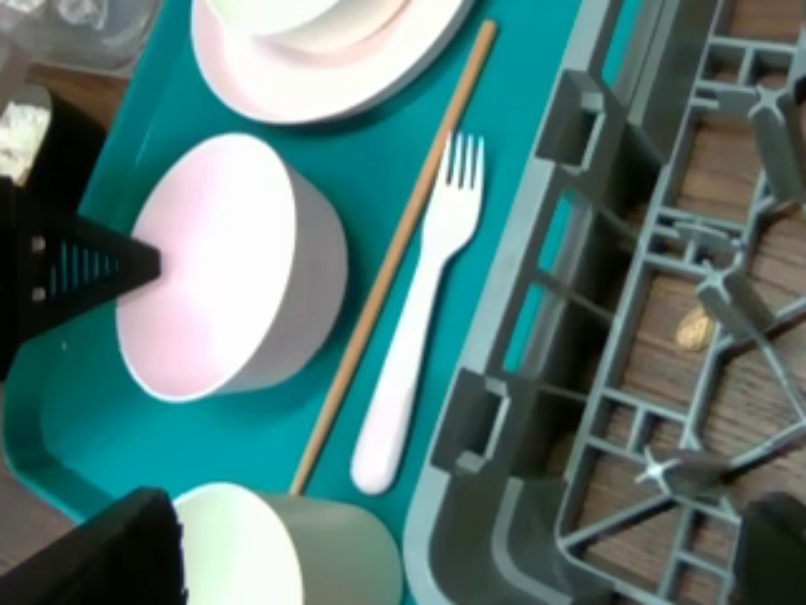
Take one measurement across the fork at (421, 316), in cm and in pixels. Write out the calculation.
Physical size ≈ 16.0 cm
Edge pixels: (369, 493), (475, 136)
Apparent size = √((475 − 369)² + (493 − 136)²) = 372 px
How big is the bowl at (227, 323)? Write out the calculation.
Physical size ≈ 11.1 cm
Edge pixels: (210, 394), (264, 146)
Apparent size = √((264 − 210)² + (394 − 146)²) = 254 px
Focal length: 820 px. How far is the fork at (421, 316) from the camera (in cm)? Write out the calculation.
Distance from the camera = focal length × physical size ÷ apparent size = 820 × 16.0 ÷ 372 = 35.3 cm
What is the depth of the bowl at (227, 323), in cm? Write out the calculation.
Distance from the camera = focal length × physical size ÷ apparent size = 820 × 11.1 ÷ 254 = 35.8 cm
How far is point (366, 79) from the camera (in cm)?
40.4
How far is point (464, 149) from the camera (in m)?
0.366
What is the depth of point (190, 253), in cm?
38.8
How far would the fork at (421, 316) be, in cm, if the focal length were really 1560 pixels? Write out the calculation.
Distance from the camera = focal length × physical size ÷ apparent size = 1560 × 16.0 ÷ 372 = 67.1 cm
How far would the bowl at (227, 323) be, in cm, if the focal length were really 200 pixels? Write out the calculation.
Distance from the camera = focal length × physical size ÷ apparent size = 200 × 11.1 ÷ 254 = 8.7 cm
